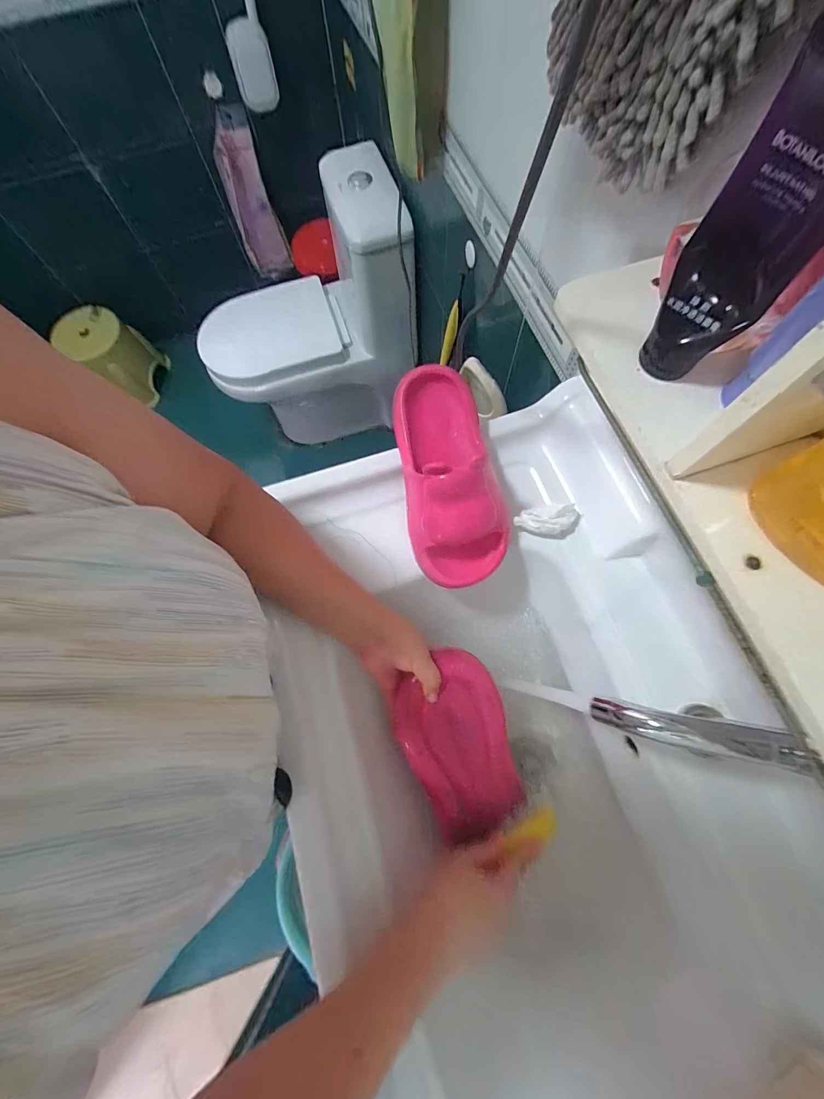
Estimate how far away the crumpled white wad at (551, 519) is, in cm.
45.1
